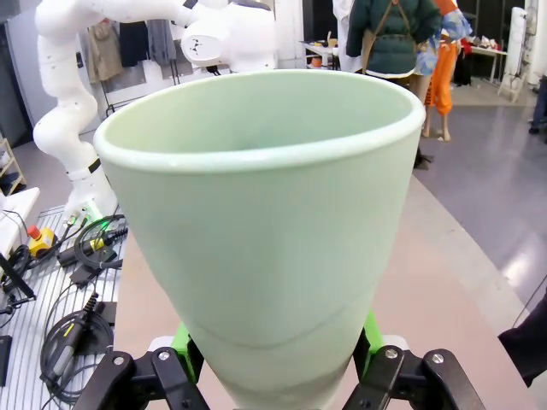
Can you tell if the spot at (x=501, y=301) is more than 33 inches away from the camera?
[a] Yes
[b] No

a

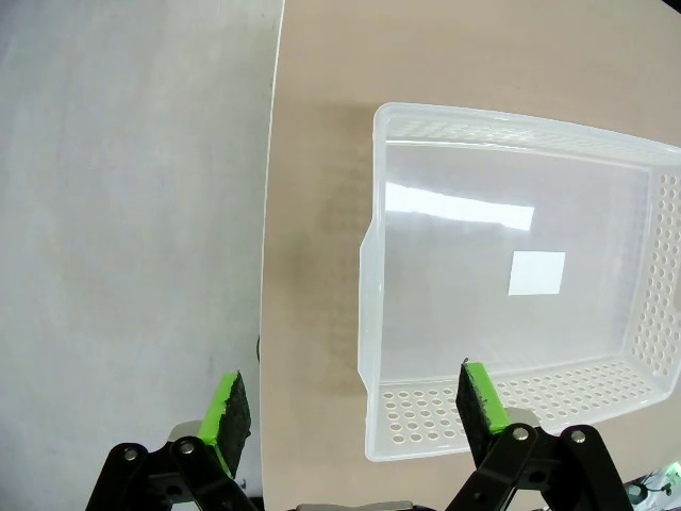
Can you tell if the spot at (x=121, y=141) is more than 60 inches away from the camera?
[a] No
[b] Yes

a

